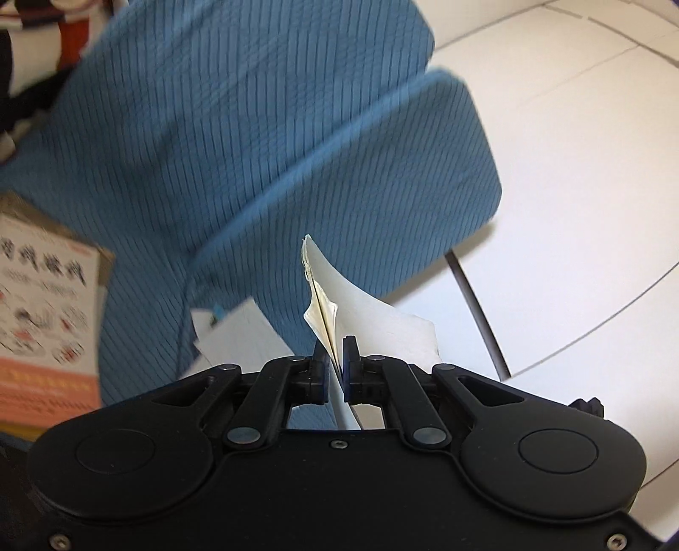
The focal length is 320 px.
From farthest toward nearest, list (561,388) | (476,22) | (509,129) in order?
(476,22) → (509,129) → (561,388)

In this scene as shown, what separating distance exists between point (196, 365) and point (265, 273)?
0.20 metres

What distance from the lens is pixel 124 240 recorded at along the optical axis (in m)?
0.40

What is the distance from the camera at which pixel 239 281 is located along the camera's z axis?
1.769ft

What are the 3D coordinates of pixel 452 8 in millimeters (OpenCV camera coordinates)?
(536, -1212, 1018)

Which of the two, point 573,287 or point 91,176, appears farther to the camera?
point 573,287

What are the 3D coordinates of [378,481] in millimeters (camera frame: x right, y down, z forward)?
(7, 39, 47)

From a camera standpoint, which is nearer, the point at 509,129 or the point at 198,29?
the point at 198,29

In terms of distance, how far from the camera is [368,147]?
426 millimetres

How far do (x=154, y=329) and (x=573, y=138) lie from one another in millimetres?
1027

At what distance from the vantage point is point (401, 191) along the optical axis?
500 mm

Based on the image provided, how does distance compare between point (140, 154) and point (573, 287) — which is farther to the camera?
point (573, 287)

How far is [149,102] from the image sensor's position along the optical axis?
1.075 ft

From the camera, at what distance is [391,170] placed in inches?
18.33

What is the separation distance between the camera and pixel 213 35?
298 millimetres

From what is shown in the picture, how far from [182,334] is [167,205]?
19.9 centimetres

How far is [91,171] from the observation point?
0.35 m

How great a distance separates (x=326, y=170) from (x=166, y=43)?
0.962 feet

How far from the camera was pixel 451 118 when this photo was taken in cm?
42.2

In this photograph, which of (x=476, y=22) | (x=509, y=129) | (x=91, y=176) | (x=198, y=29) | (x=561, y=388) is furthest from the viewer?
(x=476, y=22)

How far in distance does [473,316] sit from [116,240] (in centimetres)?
68.6

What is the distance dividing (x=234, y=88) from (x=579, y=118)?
0.90m

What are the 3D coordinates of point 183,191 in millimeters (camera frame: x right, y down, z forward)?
(-234, -117, 430)
